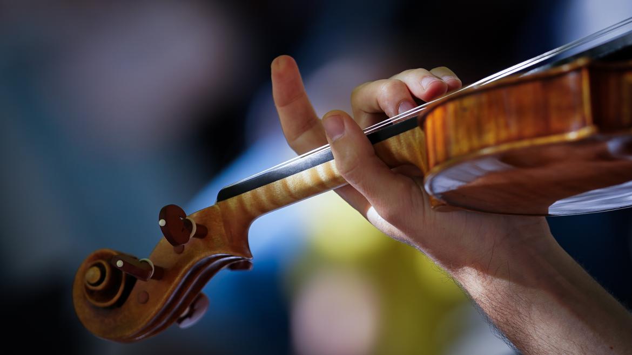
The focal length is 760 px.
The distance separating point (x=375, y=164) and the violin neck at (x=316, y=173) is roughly 4.1 cm.
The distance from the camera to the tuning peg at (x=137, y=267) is 45.2 cm.
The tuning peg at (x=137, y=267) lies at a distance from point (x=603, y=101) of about 27.8 cm.
